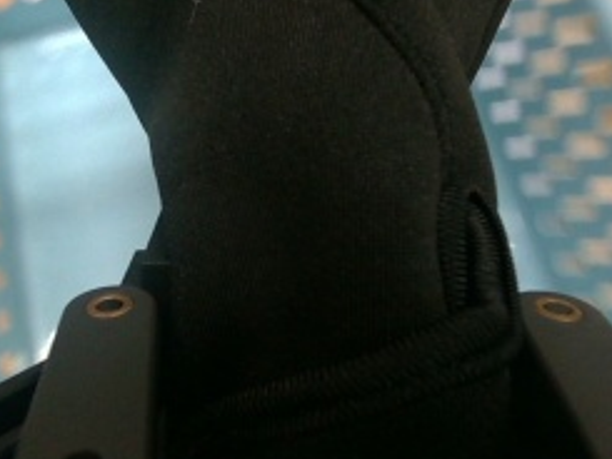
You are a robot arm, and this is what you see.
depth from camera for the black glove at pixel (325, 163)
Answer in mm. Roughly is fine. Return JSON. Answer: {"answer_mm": 71}
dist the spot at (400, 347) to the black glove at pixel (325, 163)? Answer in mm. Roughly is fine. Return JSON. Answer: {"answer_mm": 25}
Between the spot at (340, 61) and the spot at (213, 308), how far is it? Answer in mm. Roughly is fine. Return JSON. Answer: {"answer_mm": 37}
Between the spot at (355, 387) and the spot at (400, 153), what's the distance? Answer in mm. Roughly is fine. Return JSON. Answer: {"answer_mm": 31}
